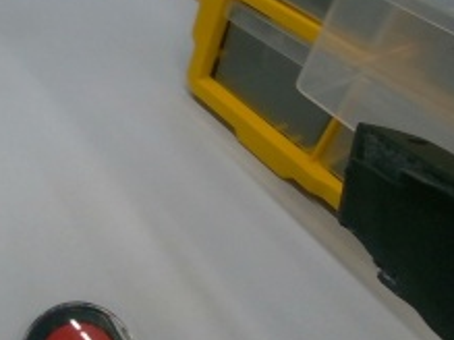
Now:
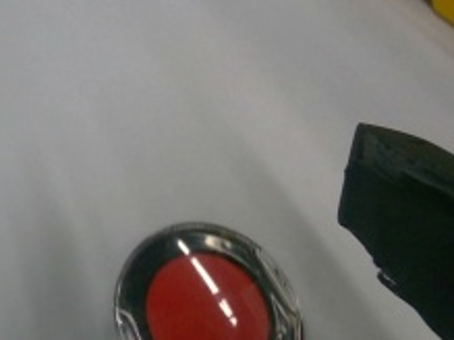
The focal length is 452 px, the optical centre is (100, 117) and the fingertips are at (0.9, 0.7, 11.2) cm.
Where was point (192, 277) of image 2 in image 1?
[72, 339]
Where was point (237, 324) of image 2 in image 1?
out of view
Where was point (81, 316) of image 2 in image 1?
out of view
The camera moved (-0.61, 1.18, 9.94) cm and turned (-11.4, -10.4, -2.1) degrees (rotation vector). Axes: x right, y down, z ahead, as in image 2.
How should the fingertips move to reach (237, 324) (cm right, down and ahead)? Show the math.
Same point in image 1: out of view, so can't triangulate
Estimated depth ≈ 14.5 cm
Right of the camera = (x - centre x) × depth / focal length = (237 - 100) × 14.5 / 452 = 4.4 cm
Down from the camera = (y - centre y) × depth / focal length = (324 - 117) × 14.5 / 452 = 6.6 cm
Offset = (right, down, depth) - fingertips = (4.4, 6.6, 14.5) - (0.9, 0.7, 11.2) = (3.5, 5.9, 3.3) cm
Between the fingers? no
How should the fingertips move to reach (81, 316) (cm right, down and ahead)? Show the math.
Same point in image 1: out of view, so can't triangulate
Estimated depth ≈ 15.3 cm
Right of the camera = (x - centre x) × depth / focal length = (81 - 100) × 15.3 / 452 = -0.6 cm
Down from the camera = (y - centre y) × depth / focal length = (316 - 117) × 15.3 / 452 = 6.7 cm
Offset = (right, down, depth) - fingertips = (-0.6, 6.7, 15.3) - (0.9, 0.7, 11.2) = (-1.5, 6.0, 4.1) cm
Between the fingers? no
